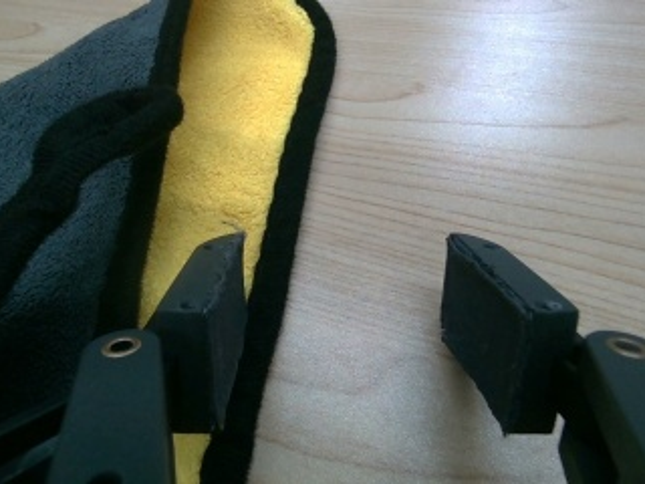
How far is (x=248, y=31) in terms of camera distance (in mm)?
172

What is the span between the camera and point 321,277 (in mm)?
123

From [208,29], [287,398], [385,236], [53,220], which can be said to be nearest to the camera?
[53,220]

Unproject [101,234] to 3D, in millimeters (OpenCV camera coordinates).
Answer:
(-53, -2, 103)

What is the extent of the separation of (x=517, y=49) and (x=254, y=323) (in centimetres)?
14.3

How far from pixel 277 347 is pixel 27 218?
0.063m

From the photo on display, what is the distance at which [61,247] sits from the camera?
0.099 meters

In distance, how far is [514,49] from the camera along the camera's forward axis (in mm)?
169

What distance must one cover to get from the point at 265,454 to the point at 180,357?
0.147 feet

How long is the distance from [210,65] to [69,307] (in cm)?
10.8

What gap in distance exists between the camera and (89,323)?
3.71 inches

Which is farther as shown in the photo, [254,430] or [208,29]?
[208,29]

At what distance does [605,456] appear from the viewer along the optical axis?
5.9cm

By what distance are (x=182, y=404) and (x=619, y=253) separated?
0.390ft

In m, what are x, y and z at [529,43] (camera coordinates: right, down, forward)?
(0.080, -0.077, 0.171)

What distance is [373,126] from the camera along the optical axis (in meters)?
0.152

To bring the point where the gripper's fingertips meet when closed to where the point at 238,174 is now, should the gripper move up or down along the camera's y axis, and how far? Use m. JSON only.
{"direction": "up", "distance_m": 0.028}

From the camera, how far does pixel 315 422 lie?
0.103 metres

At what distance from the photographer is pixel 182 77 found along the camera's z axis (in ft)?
0.525

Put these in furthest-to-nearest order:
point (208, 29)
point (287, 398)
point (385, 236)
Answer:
point (208, 29), point (385, 236), point (287, 398)

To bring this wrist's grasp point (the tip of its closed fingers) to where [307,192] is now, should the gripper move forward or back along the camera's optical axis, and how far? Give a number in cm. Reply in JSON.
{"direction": "forward", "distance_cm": 2.6}

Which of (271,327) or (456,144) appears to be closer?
(271,327)

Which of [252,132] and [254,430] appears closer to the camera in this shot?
[254,430]

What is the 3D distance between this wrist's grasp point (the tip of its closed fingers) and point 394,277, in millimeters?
17

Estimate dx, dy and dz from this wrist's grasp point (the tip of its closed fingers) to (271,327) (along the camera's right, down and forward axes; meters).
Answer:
(-0.019, 0.016, 0.002)

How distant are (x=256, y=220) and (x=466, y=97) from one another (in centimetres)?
8.8

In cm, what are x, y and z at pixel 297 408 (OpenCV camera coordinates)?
(-0.6, 4.0, 10.5)
